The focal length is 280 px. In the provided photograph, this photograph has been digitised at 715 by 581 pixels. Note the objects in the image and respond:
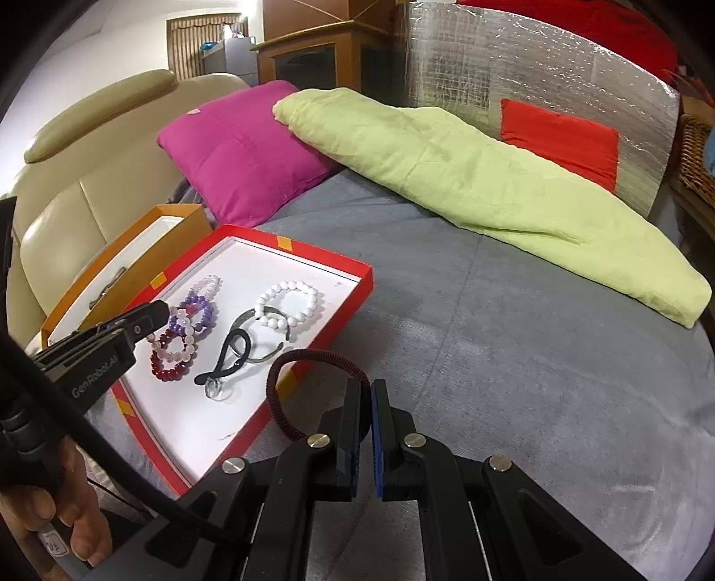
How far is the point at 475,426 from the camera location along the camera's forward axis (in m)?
0.20

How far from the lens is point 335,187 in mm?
454

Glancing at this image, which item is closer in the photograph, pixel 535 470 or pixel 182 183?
pixel 535 470

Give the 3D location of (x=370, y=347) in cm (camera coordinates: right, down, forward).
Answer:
(0.8, 3.0, 25.2)

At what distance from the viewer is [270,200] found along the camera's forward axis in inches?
16.44

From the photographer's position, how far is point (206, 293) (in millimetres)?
292

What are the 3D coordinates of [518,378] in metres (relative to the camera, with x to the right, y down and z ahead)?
(0.144, 0.058, 0.219)

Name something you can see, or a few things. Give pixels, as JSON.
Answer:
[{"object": "dark red cord ring", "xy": [277, 397]}, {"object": "black hair tie", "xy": [232, 353]}]

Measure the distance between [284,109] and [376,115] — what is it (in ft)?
0.56

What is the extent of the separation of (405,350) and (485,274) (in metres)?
0.15

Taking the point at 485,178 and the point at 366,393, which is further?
the point at 485,178

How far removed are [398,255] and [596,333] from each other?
10.91 inches

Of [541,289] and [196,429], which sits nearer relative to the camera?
[196,429]

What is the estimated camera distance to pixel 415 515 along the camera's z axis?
15.2cm

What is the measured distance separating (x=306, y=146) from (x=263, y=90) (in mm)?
253

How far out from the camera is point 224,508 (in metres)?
0.04

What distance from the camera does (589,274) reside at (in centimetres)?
30.6

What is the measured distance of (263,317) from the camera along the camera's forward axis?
0.816 ft
